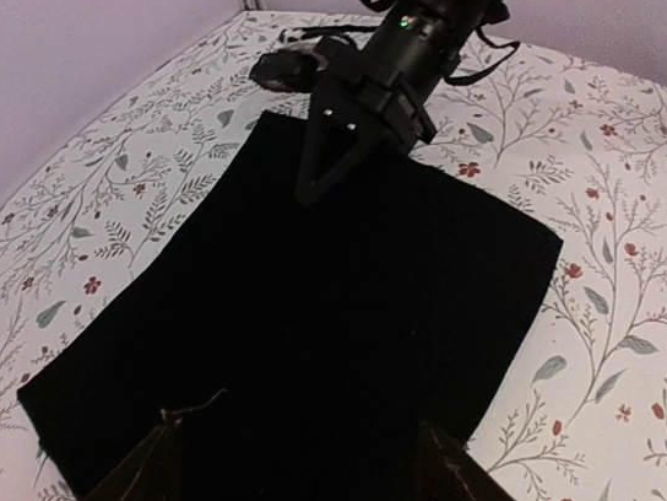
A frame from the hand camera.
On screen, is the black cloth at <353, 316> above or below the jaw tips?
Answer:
The black cloth at <353, 316> appears above the jaw tips in the picture.
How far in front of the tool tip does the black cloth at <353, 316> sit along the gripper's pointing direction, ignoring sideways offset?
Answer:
In the pointing direction, the distance still to close between the jaws and the black cloth at <353, 316> is 5.3 in.
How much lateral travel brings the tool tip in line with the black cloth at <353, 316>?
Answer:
The lateral move that lines the hand up with the black cloth at <353, 316> is 1.3 in to the right.
